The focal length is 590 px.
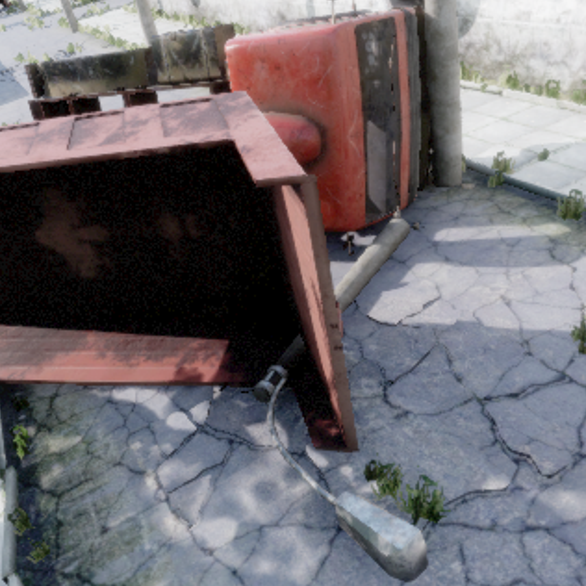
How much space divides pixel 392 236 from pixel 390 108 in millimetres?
1884

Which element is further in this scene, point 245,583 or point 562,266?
point 562,266

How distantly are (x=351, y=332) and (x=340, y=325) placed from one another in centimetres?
251

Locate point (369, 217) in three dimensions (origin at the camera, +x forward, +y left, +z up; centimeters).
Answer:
(1041, -130, 126)

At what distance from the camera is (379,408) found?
667cm

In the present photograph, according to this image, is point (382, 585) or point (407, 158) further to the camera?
point (407, 158)

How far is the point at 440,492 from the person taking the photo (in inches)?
202

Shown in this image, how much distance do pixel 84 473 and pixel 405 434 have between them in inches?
143

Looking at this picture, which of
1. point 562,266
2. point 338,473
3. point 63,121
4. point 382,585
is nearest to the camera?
point 382,585

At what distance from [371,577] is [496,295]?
4.32 m

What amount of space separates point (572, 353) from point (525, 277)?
5.27ft

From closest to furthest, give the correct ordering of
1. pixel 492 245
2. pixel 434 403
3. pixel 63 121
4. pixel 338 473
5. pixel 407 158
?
pixel 338 473, pixel 434 403, pixel 63 121, pixel 492 245, pixel 407 158

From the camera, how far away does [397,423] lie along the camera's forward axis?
6445 mm

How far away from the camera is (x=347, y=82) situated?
323 inches

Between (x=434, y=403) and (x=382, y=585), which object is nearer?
(x=382, y=585)

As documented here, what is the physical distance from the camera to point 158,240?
25.9 feet

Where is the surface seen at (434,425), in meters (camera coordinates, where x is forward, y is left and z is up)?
(6.34, -1.50, -1.43)

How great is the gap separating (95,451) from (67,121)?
3922 mm

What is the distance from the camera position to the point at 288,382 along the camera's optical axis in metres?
7.08

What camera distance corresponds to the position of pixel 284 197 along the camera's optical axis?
18.2 ft

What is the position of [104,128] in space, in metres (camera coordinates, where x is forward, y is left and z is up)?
(6.57, 2.09, 1.79)

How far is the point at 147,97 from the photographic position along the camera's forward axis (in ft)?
40.3

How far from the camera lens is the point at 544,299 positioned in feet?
25.6
